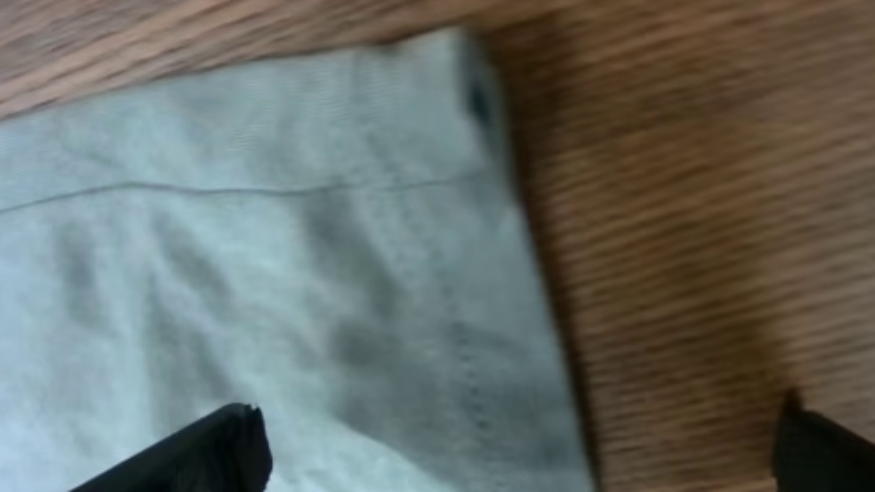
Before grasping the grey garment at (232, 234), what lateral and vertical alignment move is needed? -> left: 1.9in and up: 1.0in
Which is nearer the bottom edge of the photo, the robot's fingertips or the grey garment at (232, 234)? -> the robot's fingertips
